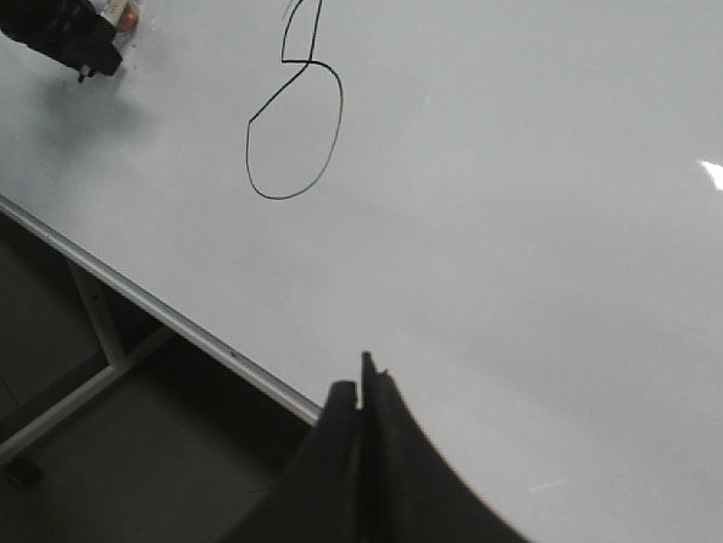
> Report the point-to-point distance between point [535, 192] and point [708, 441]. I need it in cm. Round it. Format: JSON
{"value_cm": 18}
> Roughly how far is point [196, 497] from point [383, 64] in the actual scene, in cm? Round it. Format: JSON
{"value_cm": 102}
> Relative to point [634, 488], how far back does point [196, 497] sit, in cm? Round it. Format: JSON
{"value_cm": 82}
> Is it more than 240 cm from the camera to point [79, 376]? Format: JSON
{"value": false}
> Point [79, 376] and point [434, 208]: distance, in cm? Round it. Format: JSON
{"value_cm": 111}
